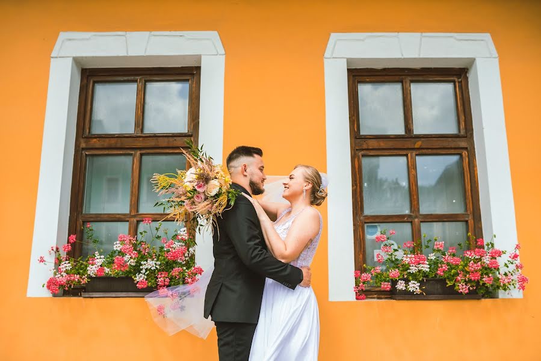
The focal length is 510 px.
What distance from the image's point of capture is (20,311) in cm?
345

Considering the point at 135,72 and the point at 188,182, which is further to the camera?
the point at 135,72

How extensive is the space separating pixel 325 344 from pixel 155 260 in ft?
4.15

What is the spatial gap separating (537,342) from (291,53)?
2639 mm

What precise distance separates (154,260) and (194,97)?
1.28 m

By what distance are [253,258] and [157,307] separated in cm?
104

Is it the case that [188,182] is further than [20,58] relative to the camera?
No

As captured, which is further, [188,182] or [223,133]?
[223,133]

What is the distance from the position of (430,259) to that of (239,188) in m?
1.56

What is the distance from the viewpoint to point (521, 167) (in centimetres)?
365

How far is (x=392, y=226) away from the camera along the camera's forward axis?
12.3ft

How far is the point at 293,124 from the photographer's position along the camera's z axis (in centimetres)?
369

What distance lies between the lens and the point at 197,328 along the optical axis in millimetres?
3088

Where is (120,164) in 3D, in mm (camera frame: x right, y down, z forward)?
(-1142, -122, 3867)

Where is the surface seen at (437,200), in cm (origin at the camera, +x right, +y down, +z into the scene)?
(125, 15, 380)

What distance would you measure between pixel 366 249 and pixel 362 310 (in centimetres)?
47

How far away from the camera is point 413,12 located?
3885mm

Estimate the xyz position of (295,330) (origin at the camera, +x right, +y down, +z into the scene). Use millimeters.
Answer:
(129, 786, 2656)

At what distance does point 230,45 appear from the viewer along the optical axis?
382 cm

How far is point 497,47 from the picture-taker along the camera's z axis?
385 cm

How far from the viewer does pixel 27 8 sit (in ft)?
12.9
